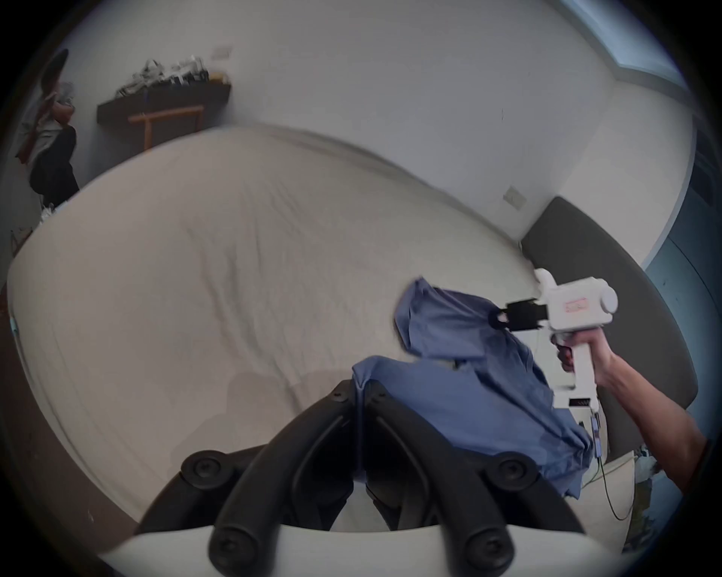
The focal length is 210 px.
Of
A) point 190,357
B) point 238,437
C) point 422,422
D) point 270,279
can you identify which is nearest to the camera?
point 422,422

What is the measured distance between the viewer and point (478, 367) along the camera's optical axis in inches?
11.84

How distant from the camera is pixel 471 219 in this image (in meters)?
1.024

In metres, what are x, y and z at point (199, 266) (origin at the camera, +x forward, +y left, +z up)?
(0.244, 0.228, 0.033)

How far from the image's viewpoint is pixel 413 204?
74.7cm

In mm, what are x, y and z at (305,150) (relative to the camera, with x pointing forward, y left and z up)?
(759, 234, 587)

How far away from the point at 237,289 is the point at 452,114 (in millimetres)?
1320

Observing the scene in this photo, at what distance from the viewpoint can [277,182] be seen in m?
0.478

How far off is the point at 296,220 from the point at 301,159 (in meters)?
0.434

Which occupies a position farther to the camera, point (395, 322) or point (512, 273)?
point (512, 273)

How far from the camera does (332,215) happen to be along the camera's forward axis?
0.458 metres

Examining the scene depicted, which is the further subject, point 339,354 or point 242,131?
point 242,131

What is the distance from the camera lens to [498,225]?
4.119ft

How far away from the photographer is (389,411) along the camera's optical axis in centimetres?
7.8

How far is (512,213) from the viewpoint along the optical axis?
1.174 m

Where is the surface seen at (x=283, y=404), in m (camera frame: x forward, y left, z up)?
(0.187, 0.079, -0.117)

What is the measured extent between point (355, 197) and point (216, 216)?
15.09 inches

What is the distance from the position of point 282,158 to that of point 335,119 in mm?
635

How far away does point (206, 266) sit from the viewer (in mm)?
249

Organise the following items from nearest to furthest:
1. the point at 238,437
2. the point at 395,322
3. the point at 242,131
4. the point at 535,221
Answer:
the point at 238,437 → the point at 395,322 → the point at 242,131 → the point at 535,221

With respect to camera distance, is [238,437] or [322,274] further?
[322,274]

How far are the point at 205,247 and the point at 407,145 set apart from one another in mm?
1186

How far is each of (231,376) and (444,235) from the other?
67.8 cm
